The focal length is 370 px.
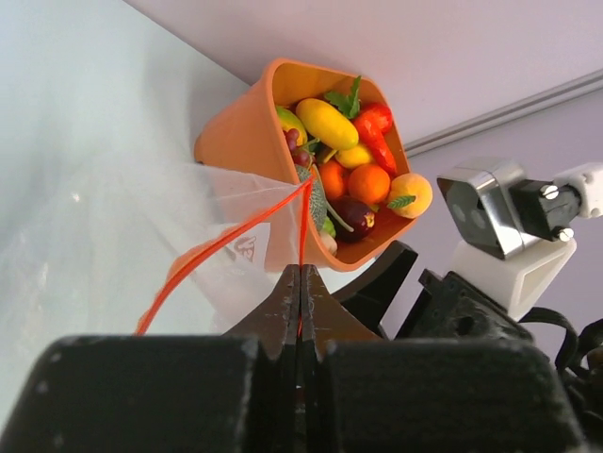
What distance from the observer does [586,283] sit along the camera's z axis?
65.9 cm

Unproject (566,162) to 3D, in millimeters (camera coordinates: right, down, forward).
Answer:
(522, -118, 718)

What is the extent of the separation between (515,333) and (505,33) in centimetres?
60.4

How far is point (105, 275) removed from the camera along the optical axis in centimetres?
38.1

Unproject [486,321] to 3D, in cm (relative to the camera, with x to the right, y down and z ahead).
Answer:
(8.2, 4.4, 16.2)

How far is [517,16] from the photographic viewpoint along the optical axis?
0.557 m

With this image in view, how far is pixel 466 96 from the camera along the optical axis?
2.444 ft

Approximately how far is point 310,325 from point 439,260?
2.663 ft

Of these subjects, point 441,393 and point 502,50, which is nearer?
point 441,393

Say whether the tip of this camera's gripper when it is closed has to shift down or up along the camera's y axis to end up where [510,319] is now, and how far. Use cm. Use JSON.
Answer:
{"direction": "down", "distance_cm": 2.5}

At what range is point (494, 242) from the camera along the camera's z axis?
0.172 meters

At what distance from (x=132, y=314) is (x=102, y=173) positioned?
0.519 feet

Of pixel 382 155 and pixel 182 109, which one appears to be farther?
pixel 382 155

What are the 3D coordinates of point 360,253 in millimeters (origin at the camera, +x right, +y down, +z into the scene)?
(83, 43, 529)

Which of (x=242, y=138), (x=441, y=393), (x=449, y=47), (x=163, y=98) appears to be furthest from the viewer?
(x=449, y=47)

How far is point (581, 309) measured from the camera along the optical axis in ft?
2.154

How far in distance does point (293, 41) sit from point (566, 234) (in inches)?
20.84

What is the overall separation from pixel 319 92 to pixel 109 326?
462mm

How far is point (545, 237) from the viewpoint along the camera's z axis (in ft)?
0.522

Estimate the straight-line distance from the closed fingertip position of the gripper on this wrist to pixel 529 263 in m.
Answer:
0.103

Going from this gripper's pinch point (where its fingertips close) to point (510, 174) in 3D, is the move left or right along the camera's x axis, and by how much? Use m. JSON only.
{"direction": "right", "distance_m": 0.096}

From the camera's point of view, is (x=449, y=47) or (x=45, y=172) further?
(x=449, y=47)

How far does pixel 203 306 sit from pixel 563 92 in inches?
31.06

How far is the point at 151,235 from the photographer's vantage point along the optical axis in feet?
1.427

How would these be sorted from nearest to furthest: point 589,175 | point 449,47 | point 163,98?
point 589,175 → point 163,98 → point 449,47

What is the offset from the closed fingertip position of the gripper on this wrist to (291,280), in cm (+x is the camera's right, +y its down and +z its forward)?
(-0.2, 0.2, -2.5)

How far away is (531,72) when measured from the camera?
683 millimetres
